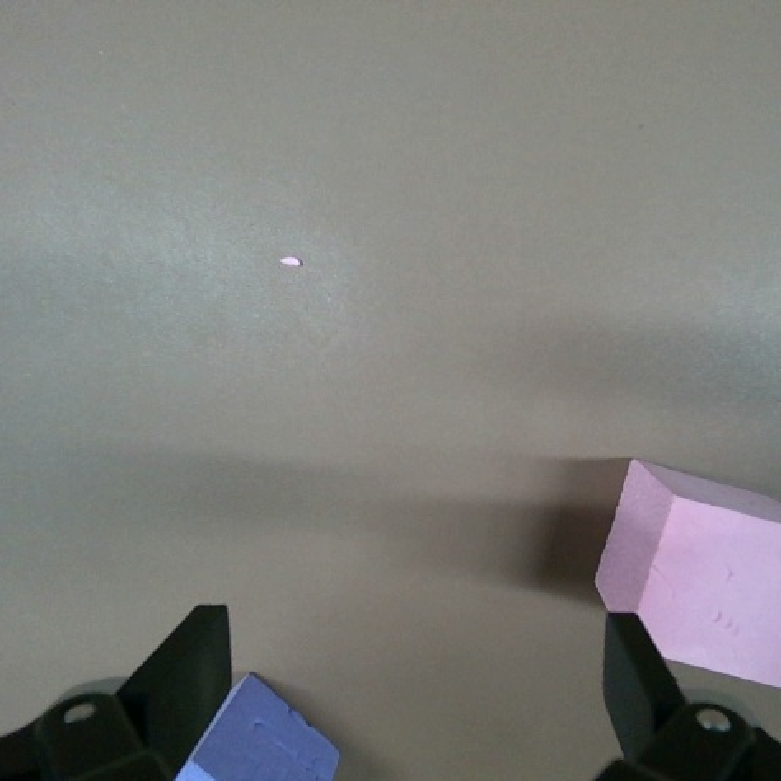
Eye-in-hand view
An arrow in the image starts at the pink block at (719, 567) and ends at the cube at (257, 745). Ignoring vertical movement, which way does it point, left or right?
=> left
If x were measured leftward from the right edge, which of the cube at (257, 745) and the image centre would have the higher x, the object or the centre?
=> the object
